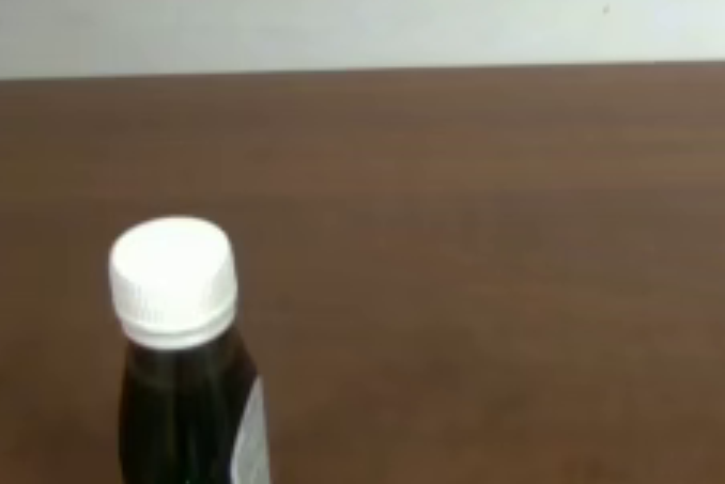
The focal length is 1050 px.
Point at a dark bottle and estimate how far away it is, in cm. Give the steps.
Pixel: (194, 418)
Endpoints: (120, 425), (264, 413)
Span in the image = sqrt((264 - 120)^2 + (425 - 413)^2) = 144 px
True span: about 3.7 cm
Distance = focal length * true span / span in the image = 1050 * 3.7 / 144 = 27.0 cm
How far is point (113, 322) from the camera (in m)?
0.42
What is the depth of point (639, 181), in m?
0.50
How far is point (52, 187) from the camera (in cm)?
51.2
